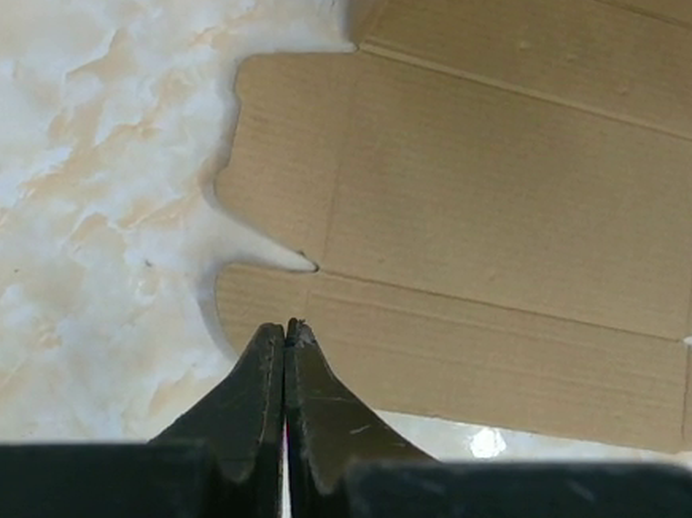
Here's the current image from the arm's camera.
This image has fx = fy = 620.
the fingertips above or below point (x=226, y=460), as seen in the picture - above
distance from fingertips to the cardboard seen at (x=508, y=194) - 0.153 meters
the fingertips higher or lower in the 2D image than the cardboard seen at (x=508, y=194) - lower
